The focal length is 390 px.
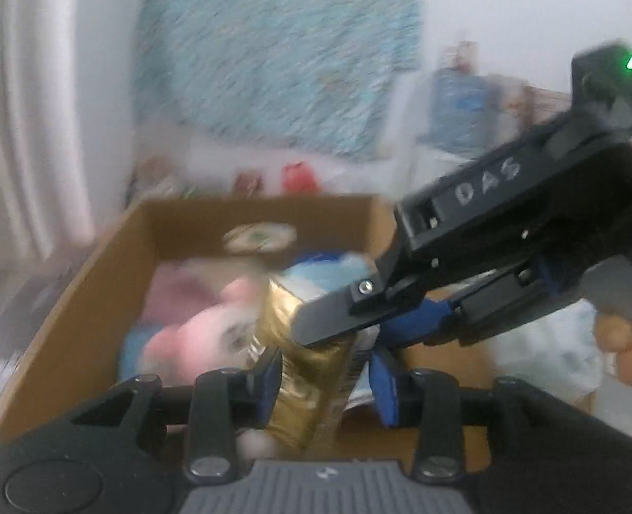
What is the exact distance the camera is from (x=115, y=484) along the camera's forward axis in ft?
0.167

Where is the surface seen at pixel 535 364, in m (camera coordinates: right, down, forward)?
(0.195, 0.095, 0.299)

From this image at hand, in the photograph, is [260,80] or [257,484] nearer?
[257,484]

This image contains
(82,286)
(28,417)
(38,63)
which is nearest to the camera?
(28,417)

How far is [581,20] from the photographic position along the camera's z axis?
1472 millimetres

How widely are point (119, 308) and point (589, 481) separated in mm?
370

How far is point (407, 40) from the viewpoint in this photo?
1.580 m

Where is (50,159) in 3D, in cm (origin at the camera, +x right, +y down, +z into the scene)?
(-100.2, -37.0, 119.3)

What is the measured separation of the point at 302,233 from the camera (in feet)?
1.552

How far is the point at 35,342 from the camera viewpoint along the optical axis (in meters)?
0.200

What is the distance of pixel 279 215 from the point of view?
46.3 cm

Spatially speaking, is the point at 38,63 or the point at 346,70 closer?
the point at 38,63

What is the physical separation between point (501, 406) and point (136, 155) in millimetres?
1938

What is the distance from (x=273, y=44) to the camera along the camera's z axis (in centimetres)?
155.5

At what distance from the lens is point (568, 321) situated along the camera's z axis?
1.008 feet

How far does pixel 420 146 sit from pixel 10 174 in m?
1.783

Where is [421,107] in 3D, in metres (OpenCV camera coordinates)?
(0.501, -0.717, 1.735)

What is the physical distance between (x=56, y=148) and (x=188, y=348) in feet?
4.379

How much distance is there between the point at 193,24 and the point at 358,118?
35.04 inches

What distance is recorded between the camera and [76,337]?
0.812 ft

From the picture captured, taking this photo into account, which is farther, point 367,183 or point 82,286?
point 367,183

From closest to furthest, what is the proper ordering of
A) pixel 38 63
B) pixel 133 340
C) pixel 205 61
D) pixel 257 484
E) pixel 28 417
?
pixel 257 484 < pixel 28 417 < pixel 133 340 < pixel 38 63 < pixel 205 61

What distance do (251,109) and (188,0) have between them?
62.0 centimetres
